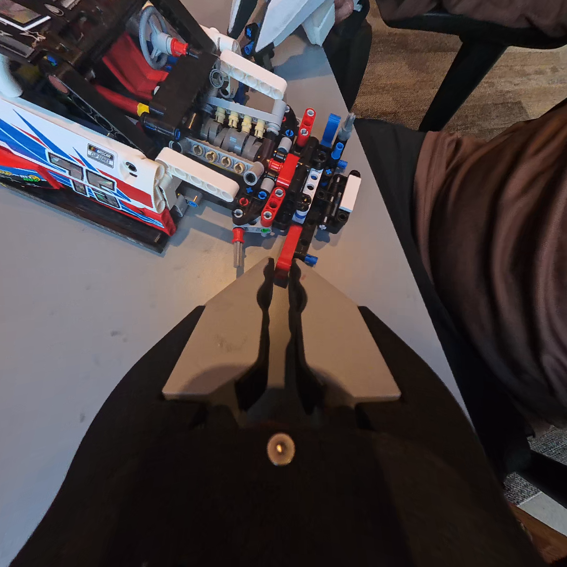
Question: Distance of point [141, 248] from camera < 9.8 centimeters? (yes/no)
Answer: no

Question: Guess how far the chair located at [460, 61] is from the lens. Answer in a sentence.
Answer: The image puts the chair located at [460, 61] at a depth of 32 centimeters.

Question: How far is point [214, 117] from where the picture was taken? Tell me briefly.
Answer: The distance from the camera to point [214, 117] is 14 centimeters.

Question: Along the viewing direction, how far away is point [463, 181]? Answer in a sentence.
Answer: The estimated depth of point [463, 181] from the camera is 25 centimeters.

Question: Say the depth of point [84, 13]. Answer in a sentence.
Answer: Relative to the camera, point [84, 13] sits at a depth of 9 centimeters.

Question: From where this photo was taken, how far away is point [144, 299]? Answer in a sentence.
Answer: From the viewpoint of this photo, point [144, 299] is 14 centimeters away.

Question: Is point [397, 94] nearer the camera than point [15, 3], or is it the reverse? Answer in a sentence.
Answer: Of point [397, 94] and point [15, 3], the lower depth value goes to point [15, 3].

